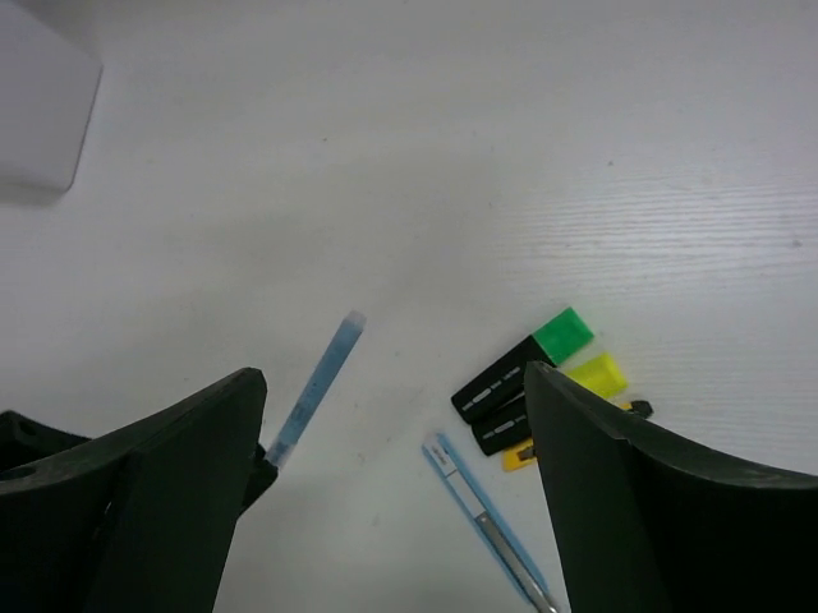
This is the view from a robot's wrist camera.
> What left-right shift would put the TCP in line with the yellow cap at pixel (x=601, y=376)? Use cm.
right by 12.7
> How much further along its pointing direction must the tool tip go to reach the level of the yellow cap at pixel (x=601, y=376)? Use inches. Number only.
3.6
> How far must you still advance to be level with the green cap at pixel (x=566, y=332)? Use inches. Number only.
4.7
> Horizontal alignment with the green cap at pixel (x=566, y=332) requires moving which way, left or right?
right
